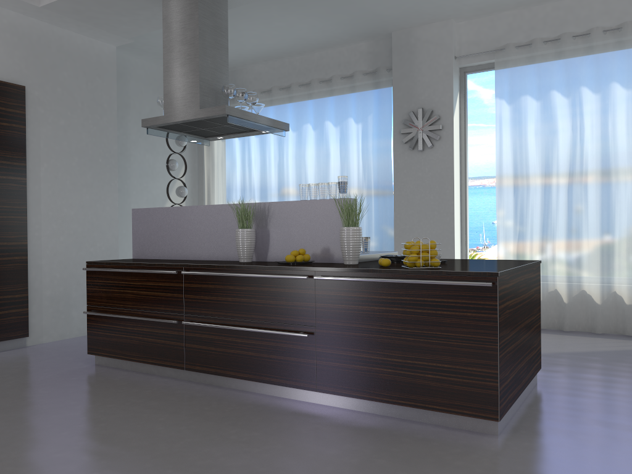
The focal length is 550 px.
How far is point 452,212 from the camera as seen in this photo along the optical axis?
6288 mm

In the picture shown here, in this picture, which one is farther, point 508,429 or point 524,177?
point 524,177

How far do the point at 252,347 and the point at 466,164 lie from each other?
13.0 ft

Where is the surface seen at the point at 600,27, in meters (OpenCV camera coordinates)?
(2.88, -2.12, 5.53)

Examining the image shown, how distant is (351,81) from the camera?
7060mm

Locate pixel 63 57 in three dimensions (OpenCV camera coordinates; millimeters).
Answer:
(-2599, -1848, 5641)

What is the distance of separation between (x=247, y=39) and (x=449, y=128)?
2.75m

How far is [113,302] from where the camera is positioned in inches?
170

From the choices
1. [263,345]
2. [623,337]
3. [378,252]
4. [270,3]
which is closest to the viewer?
[263,345]

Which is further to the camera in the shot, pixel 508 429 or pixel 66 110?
pixel 66 110

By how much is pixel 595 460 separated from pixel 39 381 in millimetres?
3619

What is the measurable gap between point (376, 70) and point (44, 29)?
3.73 m

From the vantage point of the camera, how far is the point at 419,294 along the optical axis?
2.99m

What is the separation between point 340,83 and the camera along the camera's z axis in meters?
7.10

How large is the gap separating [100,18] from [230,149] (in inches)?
117

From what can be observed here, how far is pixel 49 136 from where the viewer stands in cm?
550

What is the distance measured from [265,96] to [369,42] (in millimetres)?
1679

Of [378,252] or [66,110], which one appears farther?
[66,110]

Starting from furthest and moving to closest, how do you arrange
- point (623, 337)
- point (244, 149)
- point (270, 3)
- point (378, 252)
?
point (244, 149), point (270, 3), point (623, 337), point (378, 252)

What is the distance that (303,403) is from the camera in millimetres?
3406

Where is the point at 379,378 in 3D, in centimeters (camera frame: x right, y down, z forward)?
(36, 80, 312)

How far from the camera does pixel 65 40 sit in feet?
18.6

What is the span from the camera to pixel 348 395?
3.23m
